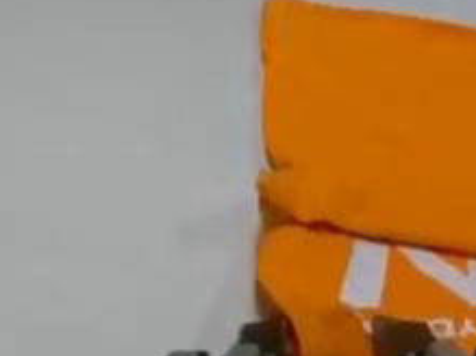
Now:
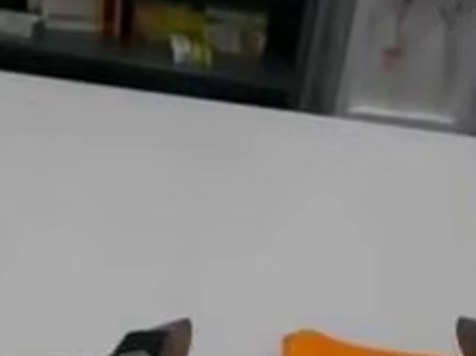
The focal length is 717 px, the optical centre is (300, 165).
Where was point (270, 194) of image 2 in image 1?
[258, 2]
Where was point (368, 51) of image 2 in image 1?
out of view
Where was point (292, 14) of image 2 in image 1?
out of view
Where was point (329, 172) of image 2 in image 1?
out of view
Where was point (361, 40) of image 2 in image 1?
out of view
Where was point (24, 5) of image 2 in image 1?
out of view
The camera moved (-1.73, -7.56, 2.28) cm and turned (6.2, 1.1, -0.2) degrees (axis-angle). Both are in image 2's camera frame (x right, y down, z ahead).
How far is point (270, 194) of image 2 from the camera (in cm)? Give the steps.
Same point in image 1: (258, 2)
Lens distortion: small
Without the rotation = (258, 2) rotated by (-6.2, -1.1, 0.2) degrees = (245, 82)
Parallax in y = 82 - 194 = -112 px
Pixels from centre = 82 - 165 = -83 px
Depth = (focal length × move down - pixels from centre × move ahead) / parallax = (717 × (-7.56) - (-83) × 2.28) / (-112) = (-5420.52 - (-189.24)) / (-112) = -5231.28 / (-112) = 46.7 cm
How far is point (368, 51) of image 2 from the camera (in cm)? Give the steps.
Same point in image 1: out of view, so can't triangulate
Depth by eye ≈ 149.0 cm
